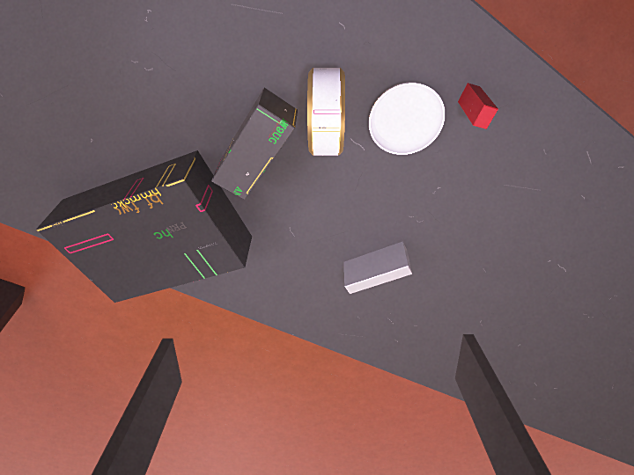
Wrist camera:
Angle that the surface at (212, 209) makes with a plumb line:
0 deg
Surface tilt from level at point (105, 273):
0 deg
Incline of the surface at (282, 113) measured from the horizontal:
90 deg
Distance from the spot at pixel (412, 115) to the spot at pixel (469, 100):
63 mm
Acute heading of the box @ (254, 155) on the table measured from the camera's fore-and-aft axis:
33 deg
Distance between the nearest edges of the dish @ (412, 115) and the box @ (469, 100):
17 mm
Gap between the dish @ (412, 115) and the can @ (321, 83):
30 mm
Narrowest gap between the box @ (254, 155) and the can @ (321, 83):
14 mm
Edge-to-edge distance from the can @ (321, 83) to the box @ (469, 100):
127 mm
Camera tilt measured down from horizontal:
50 deg
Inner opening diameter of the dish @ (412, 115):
79 mm
